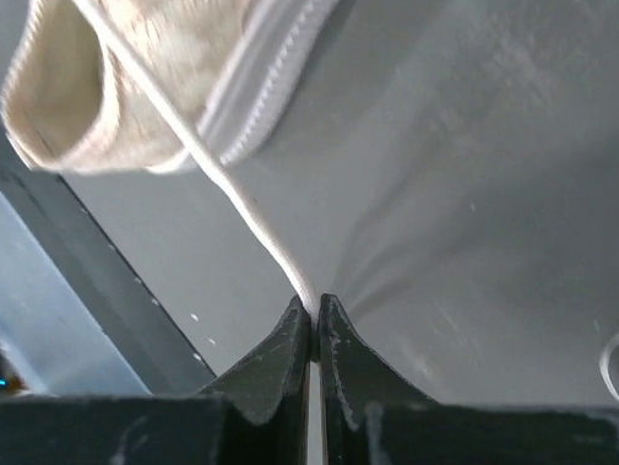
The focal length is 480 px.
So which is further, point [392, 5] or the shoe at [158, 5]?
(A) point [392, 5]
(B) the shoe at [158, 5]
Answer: A
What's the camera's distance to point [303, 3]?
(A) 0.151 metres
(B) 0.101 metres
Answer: A
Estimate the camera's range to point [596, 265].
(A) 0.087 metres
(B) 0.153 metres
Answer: B
